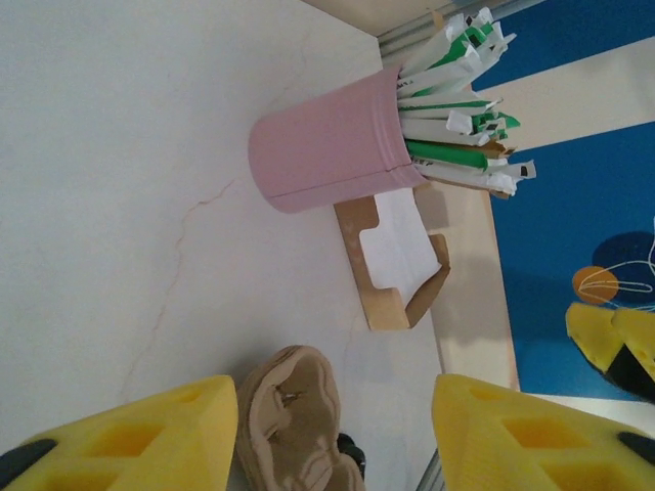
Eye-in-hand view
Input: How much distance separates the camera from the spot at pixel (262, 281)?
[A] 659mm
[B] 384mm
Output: B
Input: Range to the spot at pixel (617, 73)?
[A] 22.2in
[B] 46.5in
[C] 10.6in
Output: A
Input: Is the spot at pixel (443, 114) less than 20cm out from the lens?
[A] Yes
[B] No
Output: B
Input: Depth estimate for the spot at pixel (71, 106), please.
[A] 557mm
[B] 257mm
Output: B
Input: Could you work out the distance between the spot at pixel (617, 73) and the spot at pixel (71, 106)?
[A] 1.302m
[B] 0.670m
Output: B
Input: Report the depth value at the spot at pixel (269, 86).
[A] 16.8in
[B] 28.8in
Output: A
